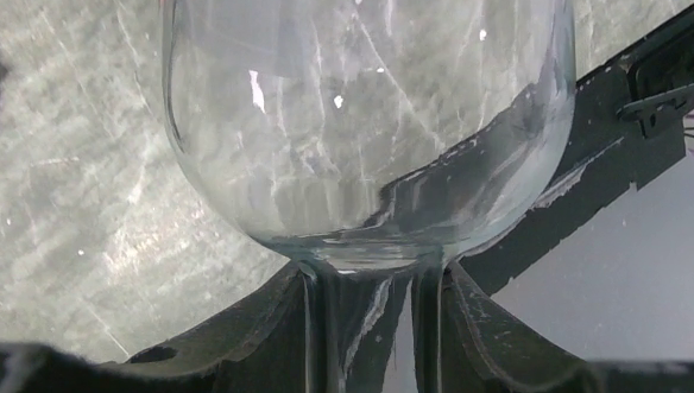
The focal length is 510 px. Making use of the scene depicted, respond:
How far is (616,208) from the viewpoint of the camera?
0.432 metres

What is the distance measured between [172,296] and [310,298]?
22.5 centimetres

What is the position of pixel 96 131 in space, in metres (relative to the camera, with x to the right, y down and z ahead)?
(-0.128, -0.034, 0.279)

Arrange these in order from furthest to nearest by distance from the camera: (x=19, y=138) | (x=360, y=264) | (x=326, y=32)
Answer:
(x=19, y=138), (x=360, y=264), (x=326, y=32)

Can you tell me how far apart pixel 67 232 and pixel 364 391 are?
23.5 cm

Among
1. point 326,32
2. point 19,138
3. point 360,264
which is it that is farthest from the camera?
point 19,138

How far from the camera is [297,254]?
4.40 inches

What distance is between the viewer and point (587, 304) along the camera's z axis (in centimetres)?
45.6

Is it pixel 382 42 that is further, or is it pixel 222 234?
pixel 222 234

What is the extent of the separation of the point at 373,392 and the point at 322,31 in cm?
7.5

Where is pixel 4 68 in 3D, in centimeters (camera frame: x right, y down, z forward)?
(-16.0, -6.0, 25.8)

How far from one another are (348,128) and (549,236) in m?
0.363

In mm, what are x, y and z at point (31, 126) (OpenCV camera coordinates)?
(-154, -34, 269)

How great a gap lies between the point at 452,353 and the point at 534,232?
336mm

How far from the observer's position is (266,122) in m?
0.094

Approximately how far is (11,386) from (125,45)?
0.267 m

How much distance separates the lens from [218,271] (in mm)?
324

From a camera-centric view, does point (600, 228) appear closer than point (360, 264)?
No

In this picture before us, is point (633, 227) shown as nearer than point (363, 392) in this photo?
No

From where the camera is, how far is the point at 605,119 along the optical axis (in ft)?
1.309

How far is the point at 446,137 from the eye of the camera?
97 mm

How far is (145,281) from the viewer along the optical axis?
311mm

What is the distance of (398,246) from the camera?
0.106 metres
